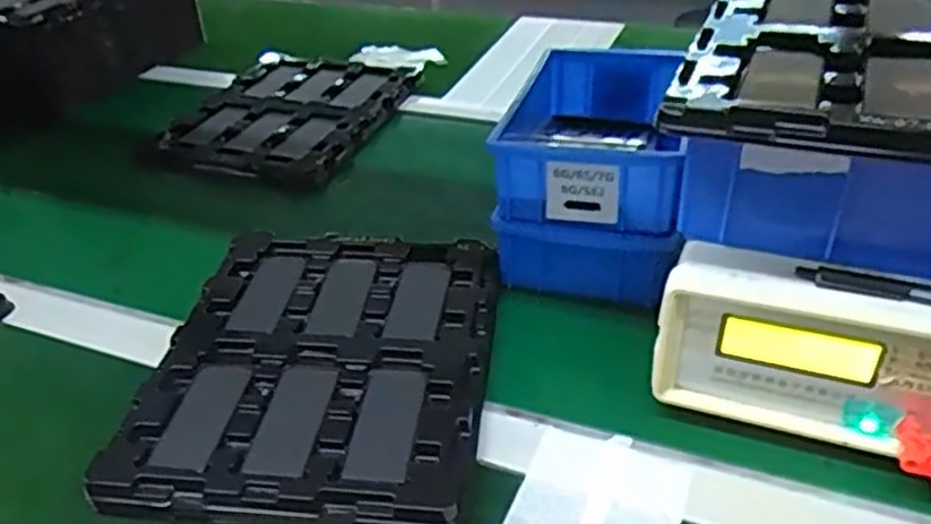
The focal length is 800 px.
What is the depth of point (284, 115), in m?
0.928
